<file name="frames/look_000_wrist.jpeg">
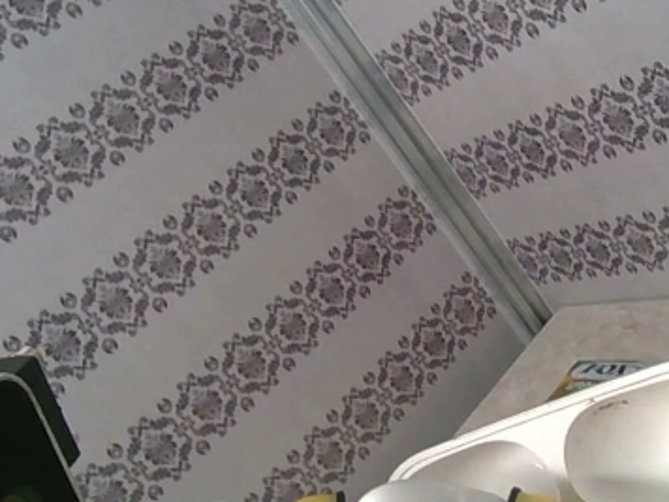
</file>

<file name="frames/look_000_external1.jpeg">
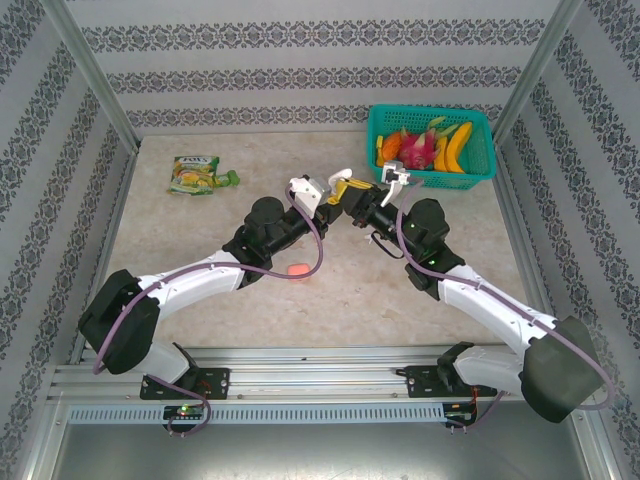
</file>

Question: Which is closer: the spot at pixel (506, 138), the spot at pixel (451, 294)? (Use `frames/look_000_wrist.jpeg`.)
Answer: the spot at pixel (506, 138)

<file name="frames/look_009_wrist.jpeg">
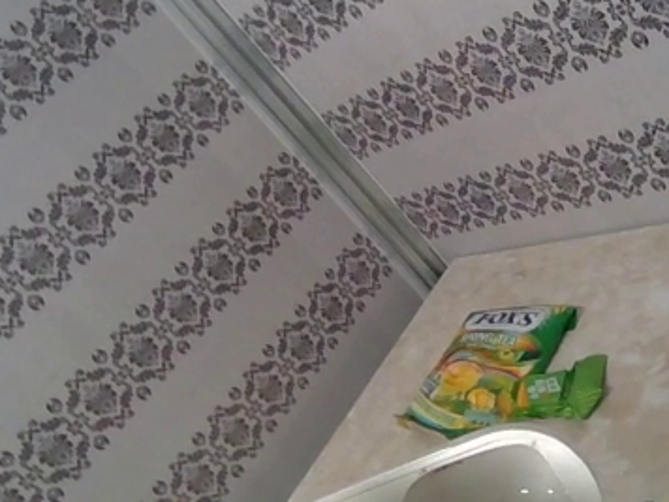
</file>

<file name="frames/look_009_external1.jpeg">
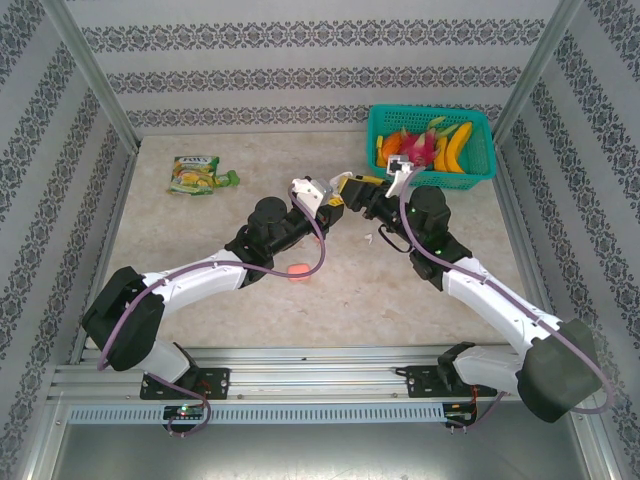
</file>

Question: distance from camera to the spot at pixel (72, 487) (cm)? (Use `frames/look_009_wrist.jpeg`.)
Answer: 72.3 cm

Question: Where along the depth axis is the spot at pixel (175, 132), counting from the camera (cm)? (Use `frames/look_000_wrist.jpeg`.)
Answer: 77.3 cm

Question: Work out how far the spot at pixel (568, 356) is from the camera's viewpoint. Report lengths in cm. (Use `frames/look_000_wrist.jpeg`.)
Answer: 77.6 cm

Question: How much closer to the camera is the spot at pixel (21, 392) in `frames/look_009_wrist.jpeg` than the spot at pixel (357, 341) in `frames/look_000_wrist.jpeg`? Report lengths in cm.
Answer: 12.2 cm

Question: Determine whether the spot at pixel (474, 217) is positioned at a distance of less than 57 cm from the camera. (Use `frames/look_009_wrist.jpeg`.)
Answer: no

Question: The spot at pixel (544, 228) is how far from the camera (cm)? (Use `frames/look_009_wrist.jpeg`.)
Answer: 76.8 cm

